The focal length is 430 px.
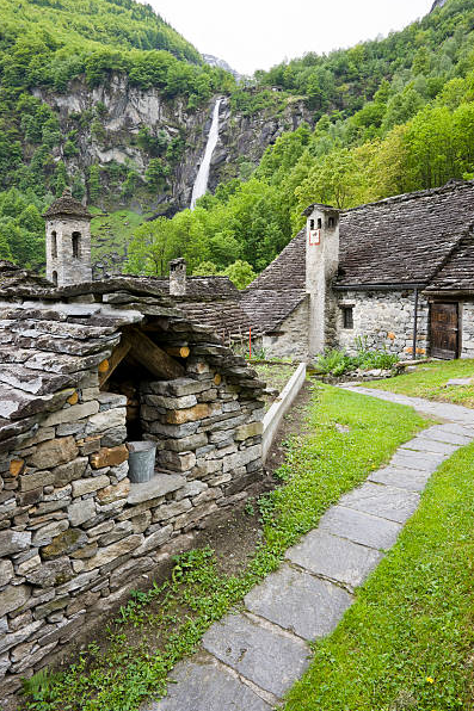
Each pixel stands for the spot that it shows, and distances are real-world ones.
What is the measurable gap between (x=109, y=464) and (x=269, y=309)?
14722 millimetres

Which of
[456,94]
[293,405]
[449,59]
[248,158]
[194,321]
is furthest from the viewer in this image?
[248,158]

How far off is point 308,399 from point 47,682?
23.6 feet

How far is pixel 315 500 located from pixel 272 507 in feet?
1.78

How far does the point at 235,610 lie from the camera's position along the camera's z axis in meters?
3.57

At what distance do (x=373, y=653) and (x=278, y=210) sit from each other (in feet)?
125

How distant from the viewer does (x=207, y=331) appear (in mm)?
4175

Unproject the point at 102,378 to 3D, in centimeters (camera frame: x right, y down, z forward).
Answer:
(-114, 20, 366)

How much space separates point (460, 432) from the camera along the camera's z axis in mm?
7488

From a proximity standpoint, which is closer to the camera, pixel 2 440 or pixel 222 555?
pixel 2 440

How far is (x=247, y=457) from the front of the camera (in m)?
5.11

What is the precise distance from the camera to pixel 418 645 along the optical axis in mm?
3005

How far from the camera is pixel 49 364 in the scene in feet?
10.3

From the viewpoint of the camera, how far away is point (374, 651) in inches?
119

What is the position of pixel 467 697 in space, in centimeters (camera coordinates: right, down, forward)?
(140, 208, 261)

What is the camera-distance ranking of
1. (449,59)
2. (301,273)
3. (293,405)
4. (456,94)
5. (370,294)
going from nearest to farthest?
(293,405), (370,294), (301,273), (456,94), (449,59)

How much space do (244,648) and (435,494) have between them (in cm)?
306

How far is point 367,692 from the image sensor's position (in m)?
2.74

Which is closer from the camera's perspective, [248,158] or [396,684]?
[396,684]

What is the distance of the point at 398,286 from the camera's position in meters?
15.1

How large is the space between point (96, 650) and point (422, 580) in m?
2.66

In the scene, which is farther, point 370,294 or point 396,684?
point 370,294

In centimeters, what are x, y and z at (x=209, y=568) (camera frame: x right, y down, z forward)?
(-25, 197, 397)
